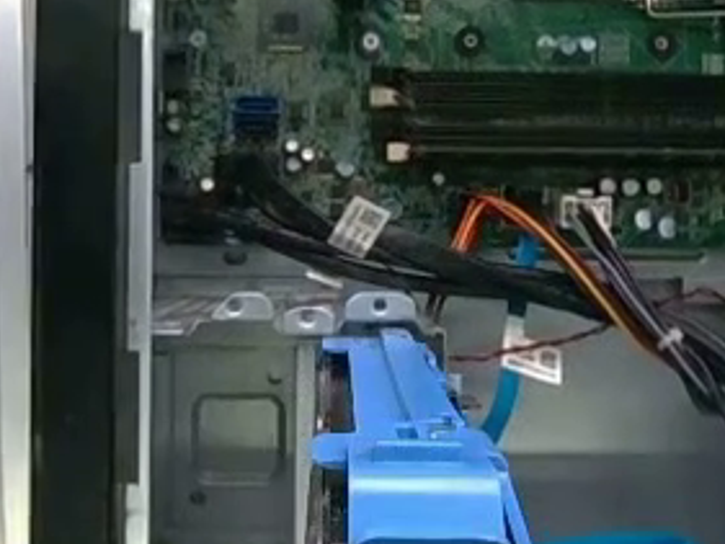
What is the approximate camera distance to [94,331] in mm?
236

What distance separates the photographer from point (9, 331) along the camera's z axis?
41.1 centimetres

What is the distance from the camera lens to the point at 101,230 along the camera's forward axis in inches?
9.27

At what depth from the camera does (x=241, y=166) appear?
1.148ft

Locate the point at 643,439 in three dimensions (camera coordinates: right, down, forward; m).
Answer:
(0.113, 0.067, 0.420)

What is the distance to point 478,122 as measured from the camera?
0.383 meters

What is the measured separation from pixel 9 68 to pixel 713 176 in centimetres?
28.3

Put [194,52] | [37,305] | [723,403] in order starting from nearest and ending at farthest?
[37,305] < [723,403] < [194,52]

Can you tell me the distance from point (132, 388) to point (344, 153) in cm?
17.3

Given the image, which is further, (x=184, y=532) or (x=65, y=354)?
(x=184, y=532)

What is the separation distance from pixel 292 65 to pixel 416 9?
53mm

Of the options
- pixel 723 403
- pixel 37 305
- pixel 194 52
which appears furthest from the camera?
pixel 194 52

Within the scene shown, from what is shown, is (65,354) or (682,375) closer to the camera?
(65,354)

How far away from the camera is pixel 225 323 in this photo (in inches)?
10.01

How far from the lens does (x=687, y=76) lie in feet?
1.286

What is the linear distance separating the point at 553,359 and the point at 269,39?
16.0 centimetres

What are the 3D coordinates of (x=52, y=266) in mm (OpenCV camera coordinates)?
(-71, -1, 235)

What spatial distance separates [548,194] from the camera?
385 mm

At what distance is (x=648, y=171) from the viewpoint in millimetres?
394

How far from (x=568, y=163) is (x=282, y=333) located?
0.174 metres

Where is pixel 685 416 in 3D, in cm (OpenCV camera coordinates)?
(13.0, 5.8, 42.1)

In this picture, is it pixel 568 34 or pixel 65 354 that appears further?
pixel 568 34

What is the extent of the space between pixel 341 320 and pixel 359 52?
167 millimetres
